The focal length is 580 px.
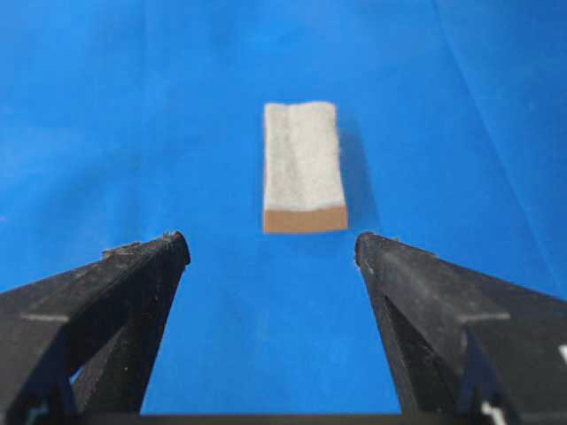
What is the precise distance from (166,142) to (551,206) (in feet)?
0.96

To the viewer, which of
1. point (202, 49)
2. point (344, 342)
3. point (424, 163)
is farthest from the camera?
point (202, 49)

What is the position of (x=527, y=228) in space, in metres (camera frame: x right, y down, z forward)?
(0.170, 0.006, 0.396)

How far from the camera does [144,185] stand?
1.431ft

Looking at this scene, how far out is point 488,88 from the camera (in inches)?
19.12

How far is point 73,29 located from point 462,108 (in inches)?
14.85

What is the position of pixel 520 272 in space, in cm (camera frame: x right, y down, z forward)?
(15.7, 3.4, 37.4)

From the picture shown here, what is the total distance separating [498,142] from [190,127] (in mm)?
245

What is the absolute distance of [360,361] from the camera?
0.34m

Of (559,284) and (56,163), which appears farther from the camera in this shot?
(56,163)

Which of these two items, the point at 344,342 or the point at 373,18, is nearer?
the point at 344,342

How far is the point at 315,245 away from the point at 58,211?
0.628 feet

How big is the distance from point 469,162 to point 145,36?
1.066 ft

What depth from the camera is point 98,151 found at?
0.46 m

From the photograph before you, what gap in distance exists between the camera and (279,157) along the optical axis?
417mm

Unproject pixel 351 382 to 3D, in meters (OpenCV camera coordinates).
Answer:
(0.041, 0.094, 0.335)

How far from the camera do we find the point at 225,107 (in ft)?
1.59

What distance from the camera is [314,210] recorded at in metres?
0.39

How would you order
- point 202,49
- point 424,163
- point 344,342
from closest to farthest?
1. point 344,342
2. point 424,163
3. point 202,49

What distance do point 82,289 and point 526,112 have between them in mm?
447

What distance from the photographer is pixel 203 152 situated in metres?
0.45

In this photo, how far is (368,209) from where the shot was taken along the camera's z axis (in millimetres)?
412

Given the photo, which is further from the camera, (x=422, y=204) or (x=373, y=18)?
(x=373, y=18)
